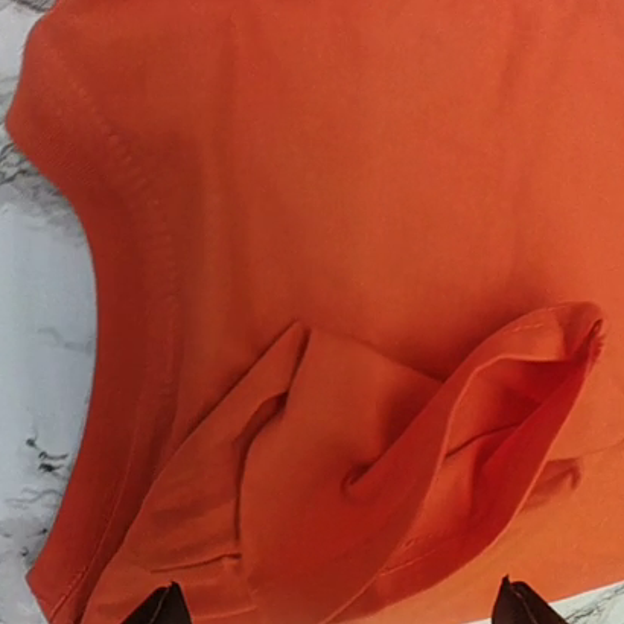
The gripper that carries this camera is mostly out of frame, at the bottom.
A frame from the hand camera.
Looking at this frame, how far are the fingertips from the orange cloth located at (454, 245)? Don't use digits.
Five inches.

